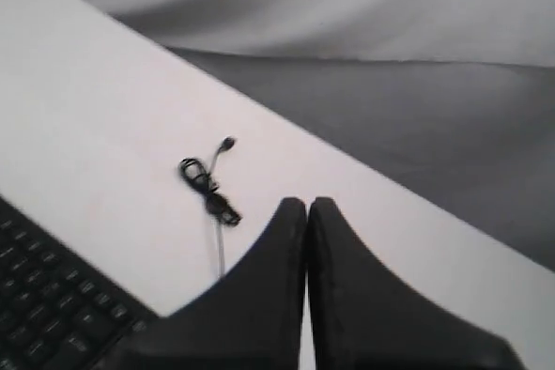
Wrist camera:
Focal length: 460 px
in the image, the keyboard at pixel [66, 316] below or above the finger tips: Below
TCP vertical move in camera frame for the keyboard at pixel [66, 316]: Down
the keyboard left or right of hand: Left
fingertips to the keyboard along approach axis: 20 centimeters
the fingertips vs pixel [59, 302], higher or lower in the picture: Higher
